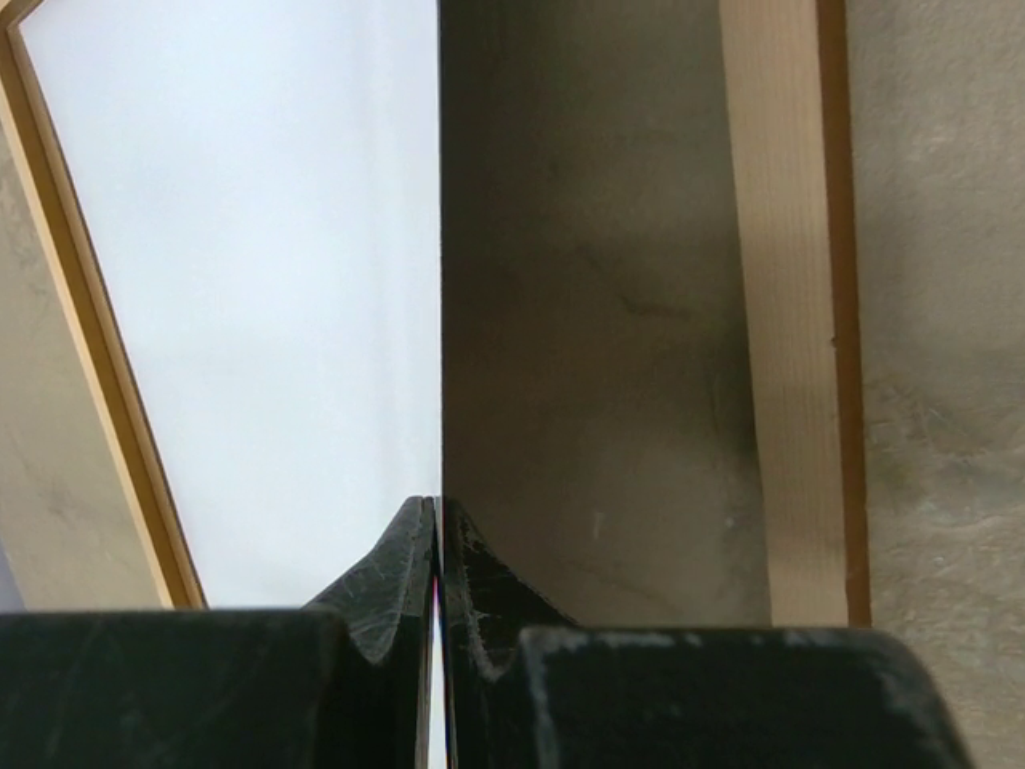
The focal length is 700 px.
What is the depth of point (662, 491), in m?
0.175
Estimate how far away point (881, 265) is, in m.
0.129
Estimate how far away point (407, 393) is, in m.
0.225
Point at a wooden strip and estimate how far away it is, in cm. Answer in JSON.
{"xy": [783, 36], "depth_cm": 11.4}
